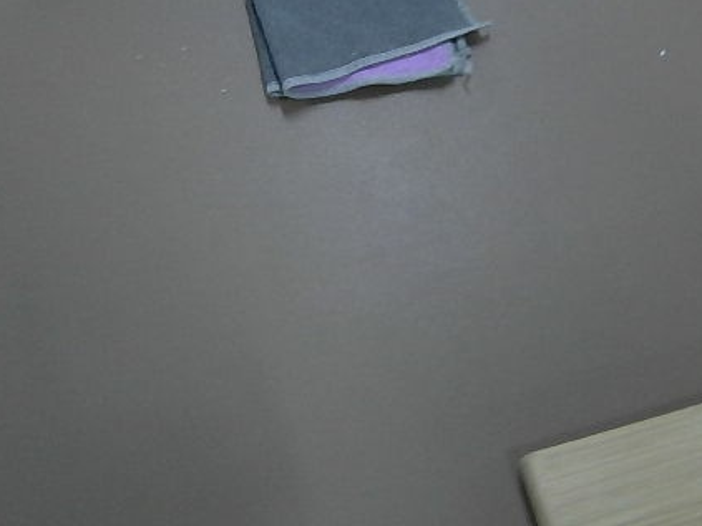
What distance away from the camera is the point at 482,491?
0.359 metres

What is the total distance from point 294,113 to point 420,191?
0.088m

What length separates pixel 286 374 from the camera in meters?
0.383

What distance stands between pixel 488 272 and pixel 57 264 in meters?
0.227

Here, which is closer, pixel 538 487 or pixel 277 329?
pixel 538 487

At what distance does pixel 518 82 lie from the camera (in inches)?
17.93

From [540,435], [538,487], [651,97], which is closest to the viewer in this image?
[538,487]

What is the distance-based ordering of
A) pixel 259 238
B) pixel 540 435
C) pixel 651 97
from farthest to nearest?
pixel 651 97
pixel 259 238
pixel 540 435

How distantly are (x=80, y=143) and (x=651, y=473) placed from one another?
34.5 centimetres

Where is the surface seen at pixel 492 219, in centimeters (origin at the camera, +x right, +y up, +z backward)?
(7.7, 2.4, -41.8)

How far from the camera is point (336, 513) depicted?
0.356 metres

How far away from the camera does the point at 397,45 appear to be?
1.492 feet

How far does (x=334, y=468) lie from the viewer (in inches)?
14.34

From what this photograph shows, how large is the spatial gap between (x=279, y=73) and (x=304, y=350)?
0.534ft

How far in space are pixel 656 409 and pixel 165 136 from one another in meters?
0.301

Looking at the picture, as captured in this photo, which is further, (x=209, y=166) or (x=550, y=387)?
(x=209, y=166)

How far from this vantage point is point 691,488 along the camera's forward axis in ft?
1.124

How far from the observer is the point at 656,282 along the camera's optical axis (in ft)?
1.319

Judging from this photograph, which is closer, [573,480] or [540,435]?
[573,480]

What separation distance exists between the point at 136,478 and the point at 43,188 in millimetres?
169

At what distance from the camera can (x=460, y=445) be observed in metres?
0.368

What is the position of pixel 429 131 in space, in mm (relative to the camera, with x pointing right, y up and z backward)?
(45, 76, -441)

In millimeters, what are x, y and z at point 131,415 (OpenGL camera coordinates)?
(-105, -74, -375)
